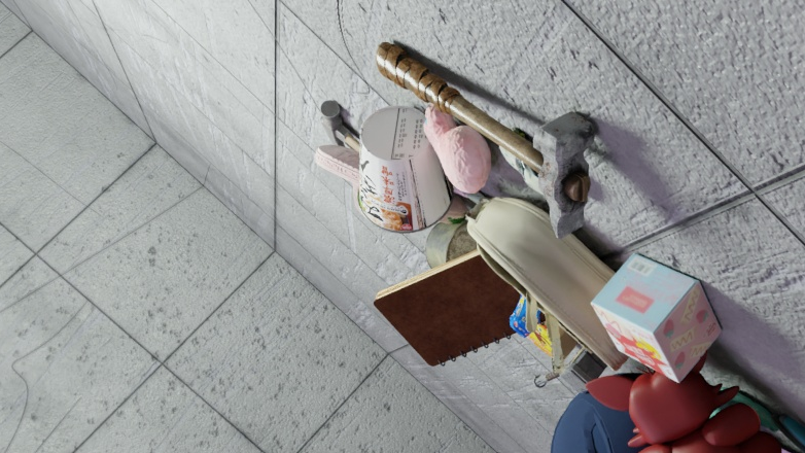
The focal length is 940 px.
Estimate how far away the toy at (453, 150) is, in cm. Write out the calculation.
Edges: (432, 105), (476, 193)
Physical span ≈ 11.2 cm
Apparent span = √((476 − 432)² + (193 − 105)²) = 98 px
Depth = focal length × physical span / apparent span = 940 × 11.2 / 98 = 107.4 cm
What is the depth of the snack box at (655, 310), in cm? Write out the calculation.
Edges: (607, 281), (705, 355)
Physical span ≈ 13.0 cm
Apparent span = √((705 − 607)² + (355 − 281)²) = 123 px
Depth = focal length × physical span / apparent span = 940 × 13.0 / 123 = 99.3 cm
